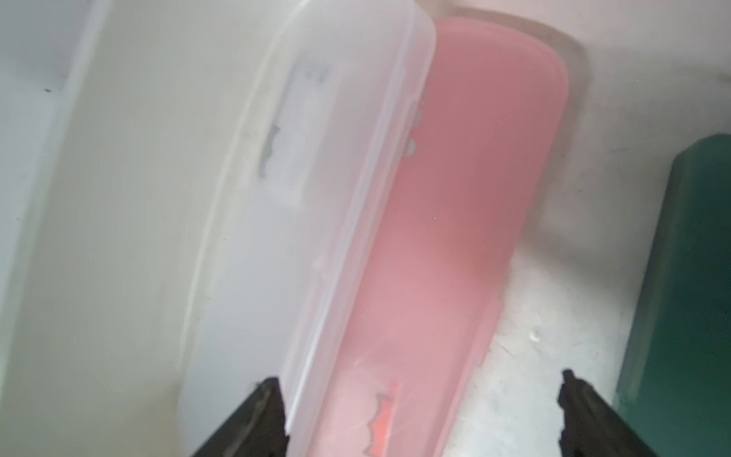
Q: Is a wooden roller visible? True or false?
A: False.
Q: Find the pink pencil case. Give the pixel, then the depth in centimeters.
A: (x=462, y=209), 15.4 centimetres
